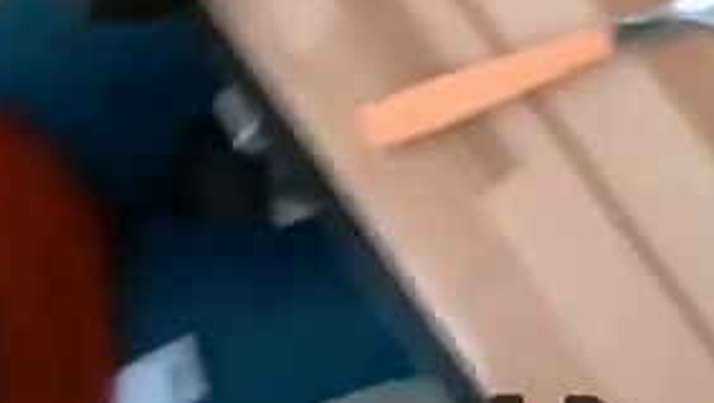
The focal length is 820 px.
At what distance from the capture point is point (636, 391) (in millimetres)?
301

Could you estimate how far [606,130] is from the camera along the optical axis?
29.0 cm

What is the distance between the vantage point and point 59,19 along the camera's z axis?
2.143ft

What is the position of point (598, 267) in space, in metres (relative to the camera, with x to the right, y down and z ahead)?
(0.092, 0.025, 0.303)

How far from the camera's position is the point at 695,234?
0.275 meters

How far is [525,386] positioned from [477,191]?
0.277 ft

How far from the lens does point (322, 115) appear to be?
14.93 inches

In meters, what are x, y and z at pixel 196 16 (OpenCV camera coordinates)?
(-0.075, -0.087, 0.416)

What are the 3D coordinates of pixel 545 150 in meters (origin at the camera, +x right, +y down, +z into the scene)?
(0.072, -0.019, 0.308)

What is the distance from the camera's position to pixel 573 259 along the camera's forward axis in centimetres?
30.9

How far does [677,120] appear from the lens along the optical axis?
272 millimetres

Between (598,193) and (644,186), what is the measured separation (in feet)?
0.060

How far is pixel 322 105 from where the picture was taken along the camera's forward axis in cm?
37.8

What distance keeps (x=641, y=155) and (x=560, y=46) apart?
0.048 metres

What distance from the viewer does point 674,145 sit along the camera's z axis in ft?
0.901
